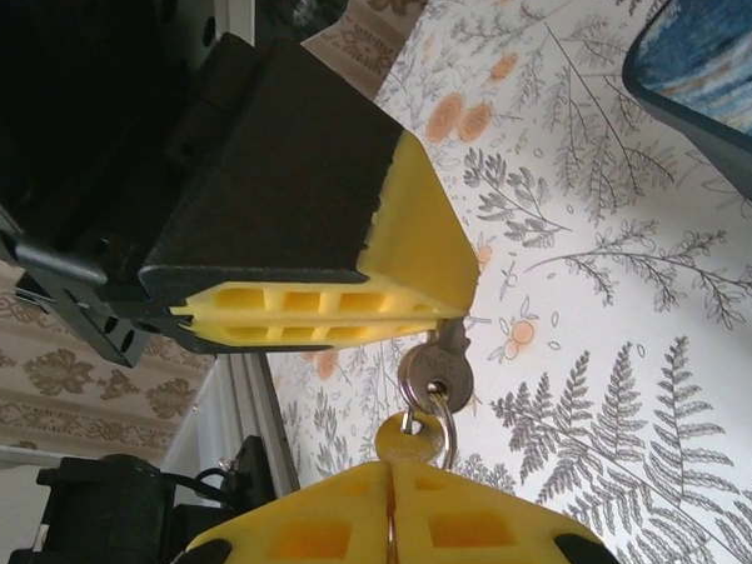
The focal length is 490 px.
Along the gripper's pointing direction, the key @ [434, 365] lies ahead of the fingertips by 2 cm.
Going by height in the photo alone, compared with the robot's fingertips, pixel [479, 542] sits lower.
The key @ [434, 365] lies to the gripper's right.
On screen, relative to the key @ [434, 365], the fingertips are lower.
